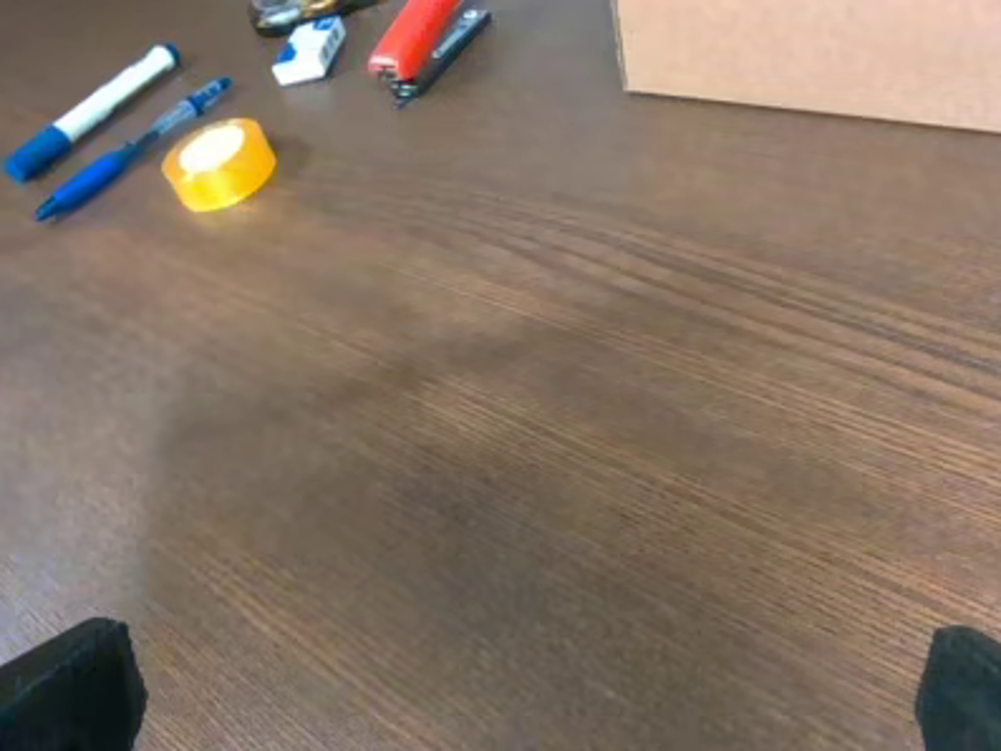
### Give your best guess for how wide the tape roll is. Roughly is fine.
A grasp on the tape roll requires a jaw opening of about 5 cm.

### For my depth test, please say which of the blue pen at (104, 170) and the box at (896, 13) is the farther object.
Comparing the blue pen at (104, 170) with the box at (896, 13), the object at greater depth is the blue pen.

